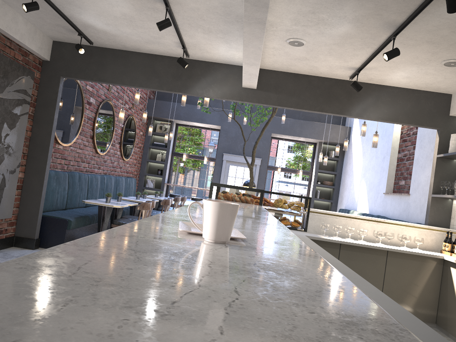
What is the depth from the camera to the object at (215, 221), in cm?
104.6
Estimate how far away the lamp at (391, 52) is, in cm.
385.0
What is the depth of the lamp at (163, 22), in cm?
393.2
